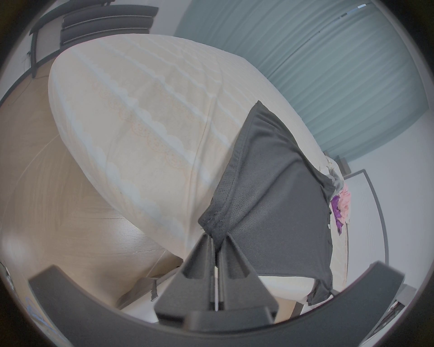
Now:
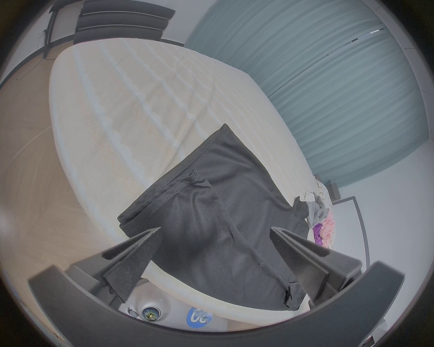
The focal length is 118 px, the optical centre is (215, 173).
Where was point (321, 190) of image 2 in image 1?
[332, 165]
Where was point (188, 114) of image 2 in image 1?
[209, 93]
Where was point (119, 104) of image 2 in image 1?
[140, 86]
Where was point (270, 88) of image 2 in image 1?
[268, 70]
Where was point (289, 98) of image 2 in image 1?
[288, 77]
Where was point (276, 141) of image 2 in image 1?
[285, 119]
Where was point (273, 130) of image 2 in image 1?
[280, 108]
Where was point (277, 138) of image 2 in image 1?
[286, 116]
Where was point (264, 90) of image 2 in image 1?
[262, 72]
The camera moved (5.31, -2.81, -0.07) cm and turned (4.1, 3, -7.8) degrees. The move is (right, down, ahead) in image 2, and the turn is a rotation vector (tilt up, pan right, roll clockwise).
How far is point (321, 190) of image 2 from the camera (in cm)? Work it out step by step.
Same point in image 1: (332, 165)
Lens distortion: too large to triangulate
Depth by eye ≈ 109.9 cm
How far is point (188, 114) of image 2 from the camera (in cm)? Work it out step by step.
Same point in image 1: (209, 93)
Lens distortion: too large to triangulate
Depth by eye ≈ 23.2 cm
